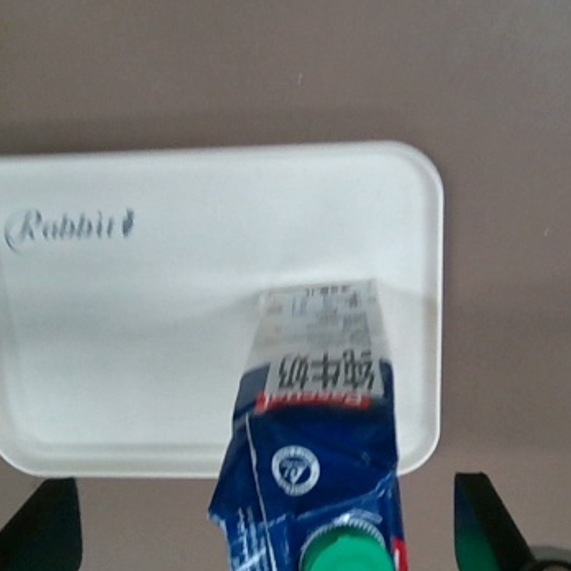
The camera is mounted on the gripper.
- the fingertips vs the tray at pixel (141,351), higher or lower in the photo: lower
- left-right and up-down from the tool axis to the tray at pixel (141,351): 9.8cm left, 3.5cm down
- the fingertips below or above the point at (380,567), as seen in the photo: above
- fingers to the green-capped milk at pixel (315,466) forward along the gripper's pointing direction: 5.5cm
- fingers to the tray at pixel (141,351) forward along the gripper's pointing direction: 25.6cm
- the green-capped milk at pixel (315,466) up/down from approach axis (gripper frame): 2.1cm down
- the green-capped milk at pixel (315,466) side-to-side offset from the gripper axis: 1.4cm right
